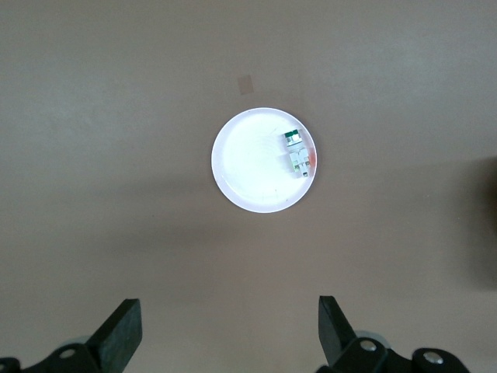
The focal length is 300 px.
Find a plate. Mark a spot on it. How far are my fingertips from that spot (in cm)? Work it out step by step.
Where the fingertips would meet: at (232, 303), depth ≈ 16.4 cm
Plate: at (252, 169), depth ≈ 54.1 cm
Forward = object depth - fingertip depth = 54.1 - 16.4 = 37.7 cm
Right of the fingertips ≈ 1.4 cm
Down from the fingertips ≈ -10.0 cm
Straight-line distance = sqrt(forward^2 + right^2 + down^2) = sqrt(37.7^2 + 1.4^2 + (-10.0)^2) = 39.0 cm
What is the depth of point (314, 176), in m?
0.538
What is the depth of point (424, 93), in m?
0.497
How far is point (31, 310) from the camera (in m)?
0.639
